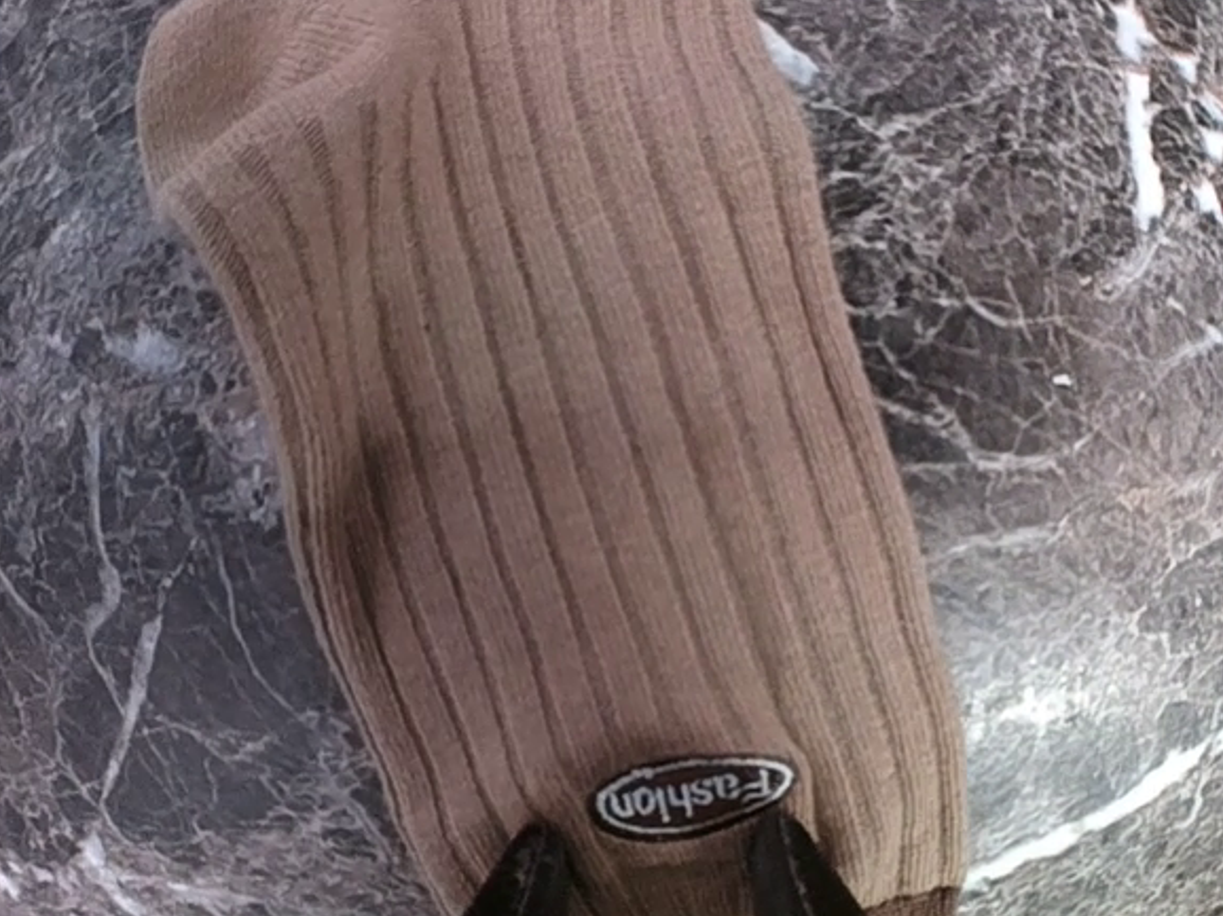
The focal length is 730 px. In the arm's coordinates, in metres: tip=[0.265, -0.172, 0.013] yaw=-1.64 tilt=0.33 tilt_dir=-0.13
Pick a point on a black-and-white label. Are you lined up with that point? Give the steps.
Black-and-white label: pixel (692, 796)
Spot straight below the gripper: (661, 854)
Error right in the picture ~ 0.004 m
Error up in the picture ~ 0.010 m
Picture right, in the arm's axes = (cos(yaw), sin(yaw)) = (cos(-1.64), sin(-1.64)) = (-0.069, -0.998)
Picture up, in the arm's axes = (-sin(yaw), cos(yaw)) = (0.998, -0.069)
Move = error right * picture right + error up * picture up = 0.004 * (-0.069, -0.998) + 0.010 * (0.998, -0.069) = (0.010, -0.005) m
Goal = tip + move = (0.265, -0.172) + (0.010, -0.005) = (0.275, -0.177) m
Length of the move = sqrt(0.010**2 + (-0.005)**2) = 0.011 m
Lined up (within 0.02 m)? 0.011 < 0.02, so yes
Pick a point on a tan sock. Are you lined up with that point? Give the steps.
Tan sock: pixel (496, 202)
Spot straight below the gripper: (661, 854)
Error right in the picture ~ -0.018 m
Error up in the picture ~ 0.087 m
Picture right, in the arm's axes = (cos(yaw), sin(yaw)) = (cos(-1.64), sin(-1.64)) = (-0.069, -0.998)
Picture up, in the arm's axes = (-sin(yaw), cos(yaw)) = (0.998, -0.069)
Move = error right * picture right + error up * picture up = -0.018 * (-0.069, -0.998) + 0.087 * (0.998, -0.069) = (0.088, 0.012) m
Goal = tip + move = (0.265, -0.172) + (0.088, 0.012) = (0.353, -0.160) m
Length of the move = sqrt(0.088**2 + 0.012**2) = 0.089 m
Lined up (within 0.02 m)? 0.089 >= 0.02, so no
